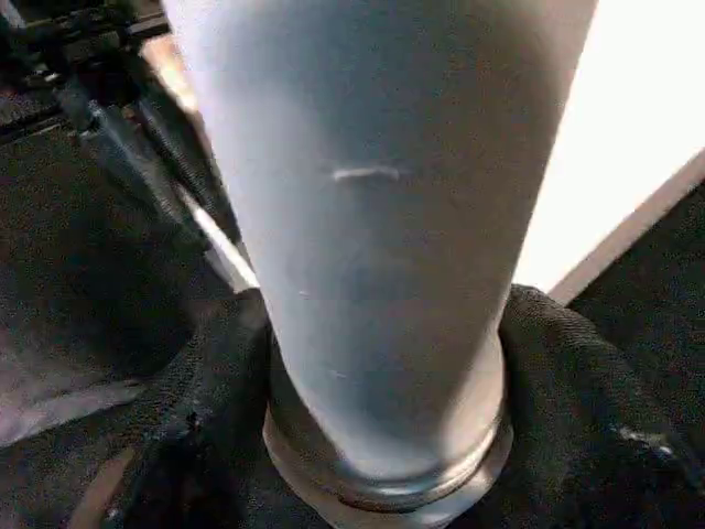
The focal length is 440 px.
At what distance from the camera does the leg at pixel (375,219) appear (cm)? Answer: Looks like 4.9 cm.
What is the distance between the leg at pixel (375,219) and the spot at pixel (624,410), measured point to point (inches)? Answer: About 1.8 in apart.
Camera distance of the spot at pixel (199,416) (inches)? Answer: Somewhere near 2.5 in.
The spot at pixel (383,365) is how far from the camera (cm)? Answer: About 6.4 cm.
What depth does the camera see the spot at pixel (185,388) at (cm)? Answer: The spot at pixel (185,388) sits about 6.9 cm away.
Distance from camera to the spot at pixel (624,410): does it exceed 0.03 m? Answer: yes
